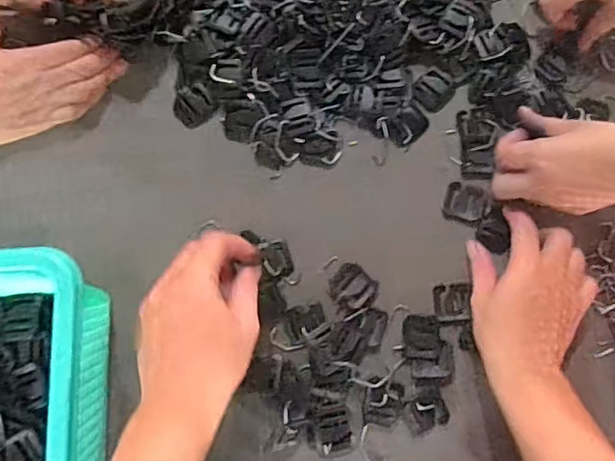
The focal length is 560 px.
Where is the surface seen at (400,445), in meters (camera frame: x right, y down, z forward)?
(0.078, 0.169, 0.476)

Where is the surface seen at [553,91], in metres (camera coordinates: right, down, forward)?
(0.225, -0.126, 0.477)

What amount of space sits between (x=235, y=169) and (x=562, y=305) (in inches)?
11.32

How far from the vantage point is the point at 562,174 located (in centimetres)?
41.0

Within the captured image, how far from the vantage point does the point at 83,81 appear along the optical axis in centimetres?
49.3

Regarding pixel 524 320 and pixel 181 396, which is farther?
pixel 524 320

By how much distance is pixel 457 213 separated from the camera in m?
0.474

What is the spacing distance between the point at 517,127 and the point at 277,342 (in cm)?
27.3

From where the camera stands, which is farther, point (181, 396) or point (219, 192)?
point (219, 192)

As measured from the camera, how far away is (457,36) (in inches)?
18.46

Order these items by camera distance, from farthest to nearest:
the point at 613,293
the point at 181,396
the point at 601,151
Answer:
the point at 613,293 > the point at 601,151 > the point at 181,396

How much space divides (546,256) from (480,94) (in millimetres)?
153

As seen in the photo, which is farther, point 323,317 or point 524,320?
point 323,317

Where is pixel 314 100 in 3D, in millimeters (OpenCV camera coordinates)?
(7, -116, 483)

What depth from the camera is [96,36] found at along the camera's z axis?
1.603 ft

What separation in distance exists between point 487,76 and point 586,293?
0.200 meters

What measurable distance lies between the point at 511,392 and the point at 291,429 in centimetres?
17.9

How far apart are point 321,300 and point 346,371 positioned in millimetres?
59

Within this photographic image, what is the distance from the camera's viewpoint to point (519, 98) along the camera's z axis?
46.4cm

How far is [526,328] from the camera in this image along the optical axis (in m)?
0.401

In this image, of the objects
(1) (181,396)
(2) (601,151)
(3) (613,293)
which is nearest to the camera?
(1) (181,396)

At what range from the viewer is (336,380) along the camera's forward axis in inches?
18.74

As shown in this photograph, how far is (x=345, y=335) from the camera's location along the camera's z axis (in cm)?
47.1
